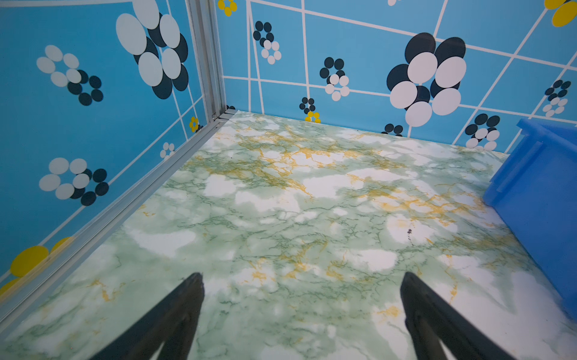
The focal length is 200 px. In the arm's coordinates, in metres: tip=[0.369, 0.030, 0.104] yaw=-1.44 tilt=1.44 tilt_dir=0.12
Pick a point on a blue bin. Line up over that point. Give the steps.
Blue bin: at (532, 191)
Where the gripper would land: (286, 356)
Offset right in the picture ≈ 0.280 m
Offset up in the picture ≈ 0.130 m
Picture right, in the arm's axes = (cos(yaw), sin(yaw)) = (cos(-1.44), sin(-1.44)) = (0.130, -0.991)
Picture up, in the arm's axes = (-sin(yaw), cos(yaw)) = (0.991, 0.130)
Move = offset right × picture right + offset up × picture up = 0.280 × (0.130, -0.991) + 0.130 × (0.991, 0.130) = (0.165, -0.261) m
New position = tip + move = (0.369, 0.030) + (0.165, -0.261) = (0.534, -0.231) m
Length of the move = √(0.165² + (-0.261)²) = 0.309 m
Lined up already (within 0.02 m)? 0.309 ≥ 0.02, so no
